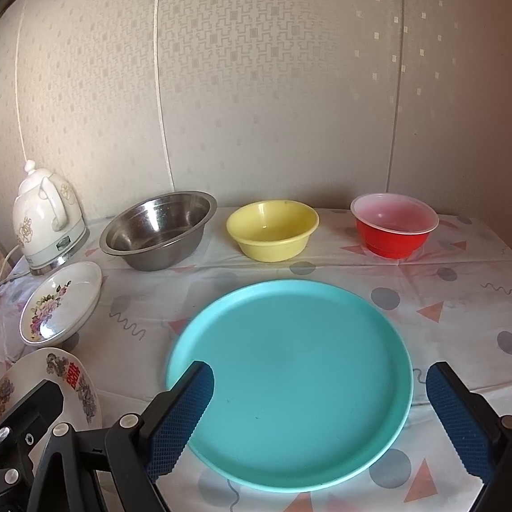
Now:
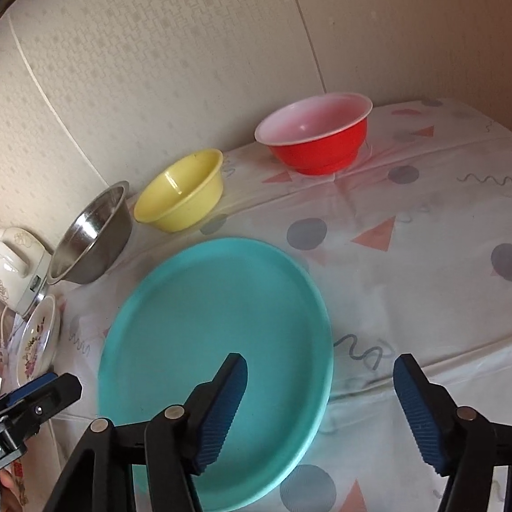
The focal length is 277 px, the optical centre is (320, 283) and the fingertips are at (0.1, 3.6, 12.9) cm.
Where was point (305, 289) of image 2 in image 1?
[392, 335]
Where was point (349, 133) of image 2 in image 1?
[420, 237]
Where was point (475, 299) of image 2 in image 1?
[487, 359]
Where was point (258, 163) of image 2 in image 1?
[333, 229]
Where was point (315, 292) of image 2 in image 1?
[400, 338]
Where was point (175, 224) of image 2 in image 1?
[263, 255]
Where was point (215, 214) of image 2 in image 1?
[300, 259]
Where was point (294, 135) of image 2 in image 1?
[371, 219]
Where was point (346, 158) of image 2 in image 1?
[410, 252]
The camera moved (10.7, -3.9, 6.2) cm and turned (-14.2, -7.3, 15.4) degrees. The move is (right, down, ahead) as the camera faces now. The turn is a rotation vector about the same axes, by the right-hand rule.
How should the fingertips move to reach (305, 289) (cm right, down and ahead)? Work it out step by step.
In image 1: (392, 335)
Lens distortion: small
Without the rotation = (392, 335) rotated by (14.2, 7.3, -15.4) degrees = (433, 241)
Disparity in x = 433 - 305 = 128 px
Pixels from centre = 433 - 320 = 113 px
Depth = (focal length * move right - pixels from centre * move ahead) / disparity = (277 * 10.7 - 113 * 6.2) / 128 = (2963.9 - 700.6) / 128 = 2263.3 / 128 = 17.7 cm
Right of the camera = (x - centre x) * depth / focal length = (305 - 320) * 17.7 / 277 = -1.0 cm
Down from the camera = (y - centre y) * depth / focal length = (289 - 283) * 17.7 / 277 = 0.4 cm
From the fingertips = (right, down, depth) - fingertips = (-1.0, 0.4, 17.7) - (0.1, 3.6, 12.9) = (-1.1, -3.2, 4.8) cm
Between the fingers? no
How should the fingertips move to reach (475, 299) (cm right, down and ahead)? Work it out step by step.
In image 1: (487, 359)
Lens distortion: too large to triangulate
Estimated depth: about 14.8 cm
Right of the camera: about 9.3 cm
Down from the camera: about 0.9 cm
From the fingertips = (right, down, depth) - fingertips = (9.3, 0.9, 14.8) - (0.1, 3.6, 12.9) = (9.2, -2.7, 1.9) cm
Between the fingers? no
